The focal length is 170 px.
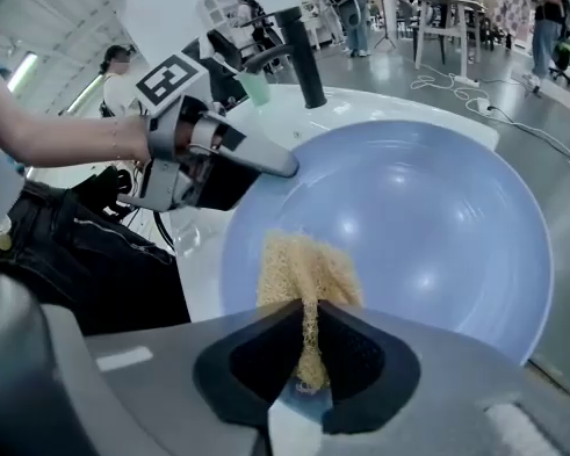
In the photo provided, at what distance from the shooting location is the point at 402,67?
1.140 meters

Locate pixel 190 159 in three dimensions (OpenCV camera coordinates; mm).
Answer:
(-93, -65, 157)

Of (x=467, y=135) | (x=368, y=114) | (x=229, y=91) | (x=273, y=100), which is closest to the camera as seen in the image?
(x=467, y=135)

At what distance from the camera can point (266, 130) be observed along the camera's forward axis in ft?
1.199

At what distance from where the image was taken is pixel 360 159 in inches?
6.39

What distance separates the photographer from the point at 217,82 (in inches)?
71.63

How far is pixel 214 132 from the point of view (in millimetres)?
143

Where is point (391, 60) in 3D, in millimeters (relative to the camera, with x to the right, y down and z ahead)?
(1189, -1968, 1292)

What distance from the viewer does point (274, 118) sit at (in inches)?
13.97

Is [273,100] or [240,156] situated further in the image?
[273,100]

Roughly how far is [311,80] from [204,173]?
243 mm

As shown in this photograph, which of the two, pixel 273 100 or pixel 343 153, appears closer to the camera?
pixel 343 153

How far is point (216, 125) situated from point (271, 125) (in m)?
0.257

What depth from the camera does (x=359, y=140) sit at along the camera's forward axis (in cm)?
15.7

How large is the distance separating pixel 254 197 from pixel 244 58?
221.5 centimetres

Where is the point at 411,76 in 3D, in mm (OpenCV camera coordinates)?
(1127, -1411, 1016)

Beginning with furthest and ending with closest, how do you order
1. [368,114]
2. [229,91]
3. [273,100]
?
[229,91]
[273,100]
[368,114]

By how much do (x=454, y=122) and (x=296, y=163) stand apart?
0.695 ft

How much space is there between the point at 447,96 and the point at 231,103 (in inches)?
99.76

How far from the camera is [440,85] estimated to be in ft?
2.657

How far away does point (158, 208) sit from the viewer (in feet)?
0.541

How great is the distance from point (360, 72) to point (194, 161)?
2.263m

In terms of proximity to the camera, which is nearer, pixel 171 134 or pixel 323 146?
pixel 171 134
